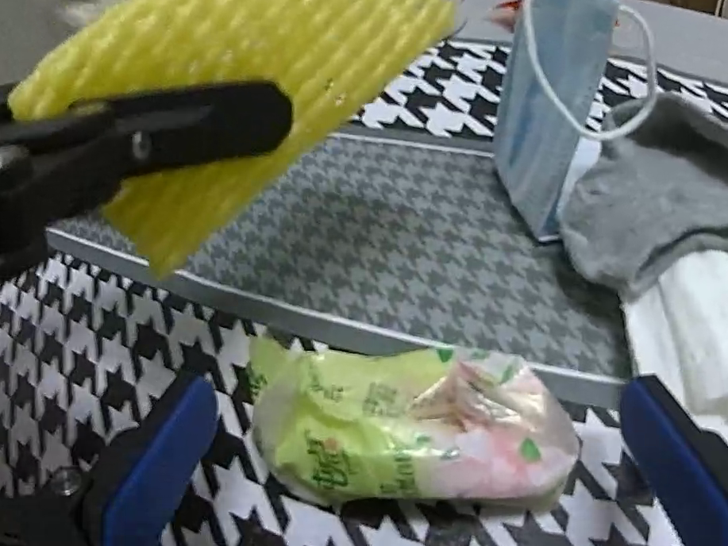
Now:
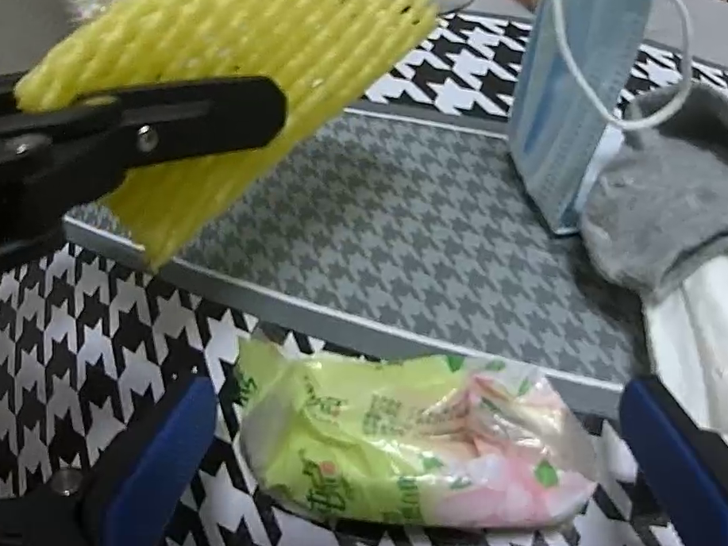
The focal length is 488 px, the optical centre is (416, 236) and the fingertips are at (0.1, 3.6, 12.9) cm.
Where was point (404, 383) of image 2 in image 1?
[399, 373]
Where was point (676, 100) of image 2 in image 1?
[643, 110]
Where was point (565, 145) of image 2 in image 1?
[545, 158]
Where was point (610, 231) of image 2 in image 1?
[589, 234]
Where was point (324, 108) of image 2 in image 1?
[332, 113]
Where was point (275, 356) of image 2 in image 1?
[281, 352]
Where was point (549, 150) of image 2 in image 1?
[531, 164]
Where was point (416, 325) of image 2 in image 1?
[411, 328]
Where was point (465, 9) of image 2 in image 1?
[455, 36]
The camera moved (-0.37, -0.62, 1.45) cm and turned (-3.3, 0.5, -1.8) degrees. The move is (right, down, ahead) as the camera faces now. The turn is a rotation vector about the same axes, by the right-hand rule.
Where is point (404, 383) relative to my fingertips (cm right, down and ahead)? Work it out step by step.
Match in image 1: (399, 373)
Lens distortion: small
With the camera's turn undone = (399, 373) rotated by (3.3, -0.5, 1.8) degrees = (391, 343)
Disparity in y = 343 − 383 = -40 px
Pixels from centre = 343 − 236 = 107 px
Depth = (focal length × move down − pixels from centre × move ahead) ÷ disparity = (488 × (-0.62) − 107 × 1.45) ÷ (-40) = (-302.56 − 155.15) ÷ (-40) = -457.71 ÷ (-40) = 11.4 cm
Right of the camera = (x − centre x) × depth ÷ focal length = (404 − 416) × 11.4 ÷ 488 = -0.3 cm
Down from the camera = (y − centre y) × depth ÷ focal length = (383 − 236) × 11.4 ÷ 488 = 3.4 cm
From the fingertips = (right, down, depth) − fingertips = (-0.3, 3.4, 11.4) − (0.1, 3.6, 12.9) = (-0.4, -0.2, -1.5) cm
If I closed now, would that point be between the fingertips? yes
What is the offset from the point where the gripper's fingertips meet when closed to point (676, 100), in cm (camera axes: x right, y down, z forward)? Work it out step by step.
Match in image 1: (643, 110)
Lens distortion: too large to triangulate
Estimated depth ≈ 13.3 cm
Right of the camera ≈ 8.1 cm
Down from the camera ≈ -4.3 cm
From the fingertips = (right, down, depth) − fingertips = (8.1, -4.3, 13.3) − (0.1, 3.6, 12.9) = (8.0, -7.9, 0.4) cm
If I closed now, would that point be between the fingertips? no
